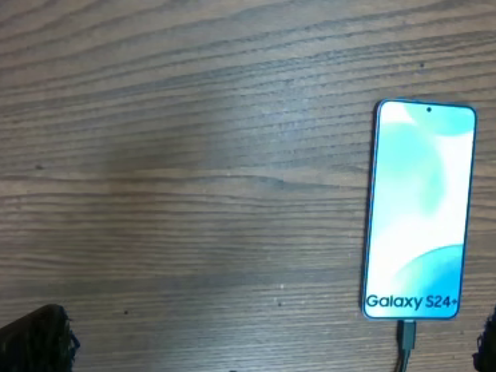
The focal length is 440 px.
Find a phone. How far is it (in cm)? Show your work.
Pixel: (424, 130)
Edge pixels: (409, 318), (427, 103)
Size in the image = sqrt((427 - 409)^2 + (318 - 103)^2) = 216 px
True size ≈ 15.5 cm
Distance from the camera = focal length * true size / size in the image = 440 * 15.5 / 216 = 31.6 cm
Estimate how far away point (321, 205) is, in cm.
30.9
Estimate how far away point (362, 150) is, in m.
0.310
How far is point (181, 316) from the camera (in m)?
0.299
